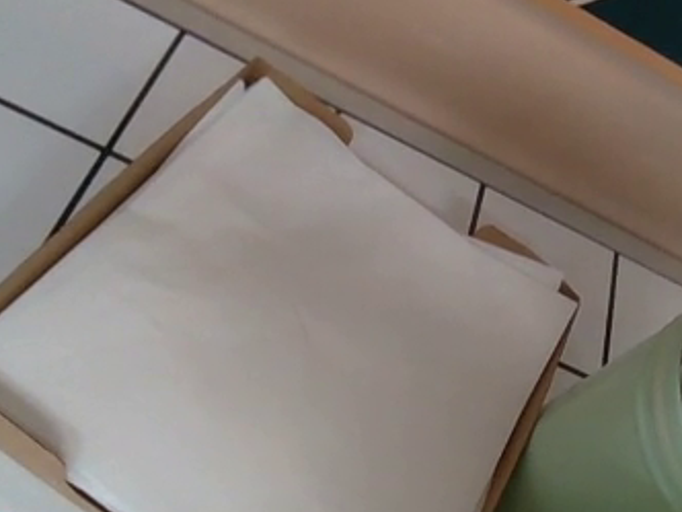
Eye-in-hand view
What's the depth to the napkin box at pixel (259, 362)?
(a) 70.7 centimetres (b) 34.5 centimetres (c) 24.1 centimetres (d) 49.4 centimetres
b
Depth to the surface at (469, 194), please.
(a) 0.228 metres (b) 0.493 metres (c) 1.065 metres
b
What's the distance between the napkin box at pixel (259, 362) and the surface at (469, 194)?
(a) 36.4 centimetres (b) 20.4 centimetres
b
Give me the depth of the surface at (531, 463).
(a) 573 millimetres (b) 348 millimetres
b
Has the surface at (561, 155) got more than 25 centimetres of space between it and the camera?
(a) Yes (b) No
a
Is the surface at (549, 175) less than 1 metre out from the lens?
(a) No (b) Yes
b
